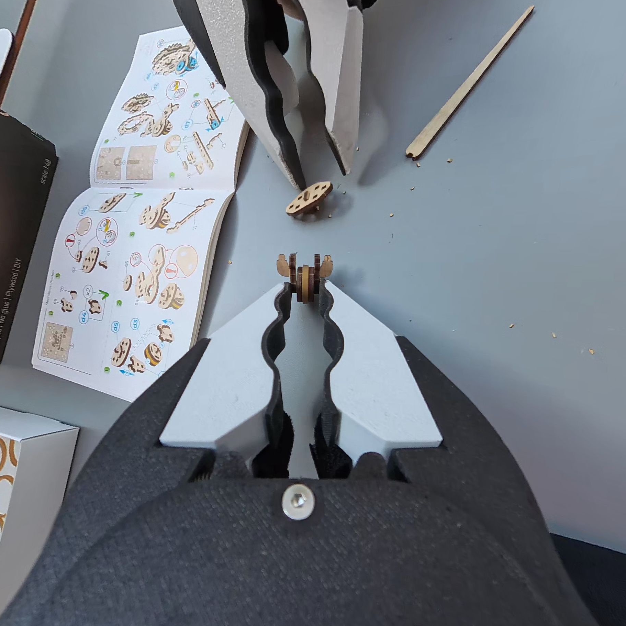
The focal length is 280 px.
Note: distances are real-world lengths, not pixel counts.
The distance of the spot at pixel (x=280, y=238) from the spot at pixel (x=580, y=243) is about 154 mm.
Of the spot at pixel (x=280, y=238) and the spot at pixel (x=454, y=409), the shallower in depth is the spot at pixel (x=454, y=409).
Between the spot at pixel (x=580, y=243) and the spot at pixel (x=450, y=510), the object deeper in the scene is the spot at pixel (x=580, y=243).
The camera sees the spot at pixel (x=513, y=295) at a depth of 137 mm.
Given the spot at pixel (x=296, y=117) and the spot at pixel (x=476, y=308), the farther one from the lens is the spot at pixel (x=296, y=117).
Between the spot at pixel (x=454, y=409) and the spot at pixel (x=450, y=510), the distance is 27 mm.
